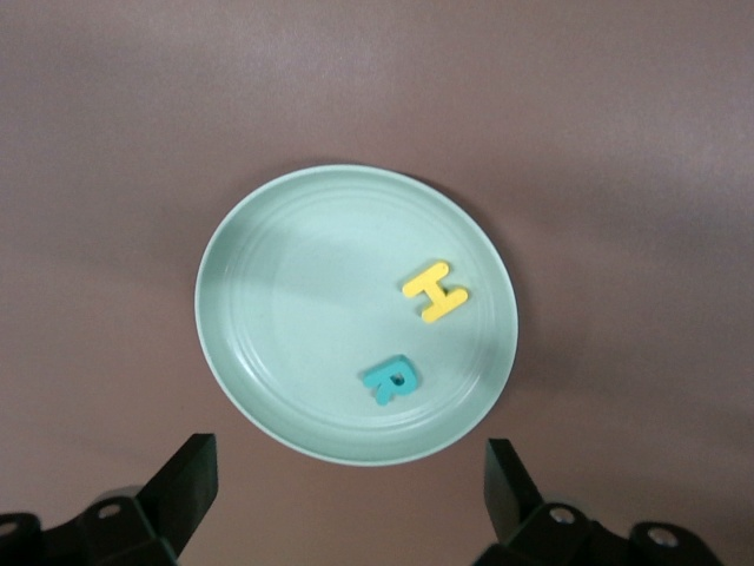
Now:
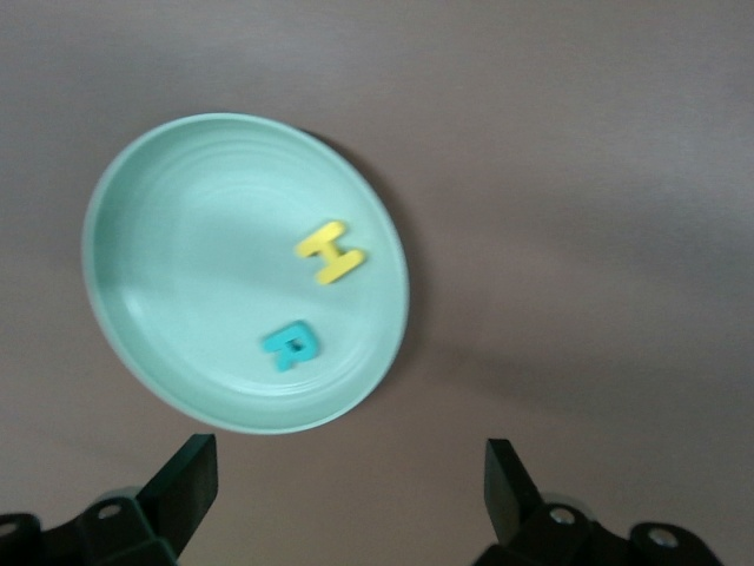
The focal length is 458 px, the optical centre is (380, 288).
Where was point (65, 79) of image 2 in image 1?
[172, 130]
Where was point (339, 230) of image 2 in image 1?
[446, 270]
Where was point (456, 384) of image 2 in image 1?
[553, 412]
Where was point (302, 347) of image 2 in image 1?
[403, 381]
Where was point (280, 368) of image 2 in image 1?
[380, 402]
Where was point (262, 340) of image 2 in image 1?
[364, 374]
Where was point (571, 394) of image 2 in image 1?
[668, 419]
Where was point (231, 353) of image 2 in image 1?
[330, 387]
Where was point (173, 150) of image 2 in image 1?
[284, 198]
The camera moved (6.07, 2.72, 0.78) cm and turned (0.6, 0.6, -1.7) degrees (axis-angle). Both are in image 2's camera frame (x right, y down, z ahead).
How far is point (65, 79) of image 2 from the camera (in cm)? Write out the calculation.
Same point in image 1: (172, 130)
Lens distortion: small
Corrected for the turn = (172, 130) rotated by (-0.6, -0.6, 1.7) degrees = (172, 128)
Shift in x = 172 − 65 = 107 px
Pixels from centre = 172 − 380 = -208 px
Depth = (focal length × move right − pixels from centre × move ahead) / shift = (458 × 6.07 − (-208) × 0.78) / 107 = (2780.06 − (-162.24)) / 107 = 2942.3 / 107 = 27.5 cm
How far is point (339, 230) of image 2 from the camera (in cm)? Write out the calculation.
Same point in image 1: (446, 270)
Lens distortion: small
Corrected for the turn = (446, 270) rotated by (-0.6, -0.6, 1.7) degrees = (442, 277)
Shift in x = 442 − 339 = 103 px
Pixels from centre = 442 − 380 = 62 px
Depth = (focal length × move right − pixels from centre × move ahead) / shift = (458 × 6.07 − 62 × 0.78) / 103 = (2780.06 − 48.36) / 103 = 2731.7 / 103 = 26.5 cm
